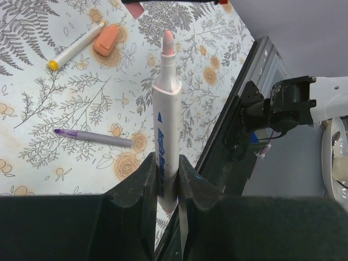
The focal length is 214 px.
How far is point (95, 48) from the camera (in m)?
0.30
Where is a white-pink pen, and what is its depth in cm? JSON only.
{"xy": [165, 109], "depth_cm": 8.7}
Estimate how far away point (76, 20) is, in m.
0.29
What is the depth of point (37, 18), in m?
0.26
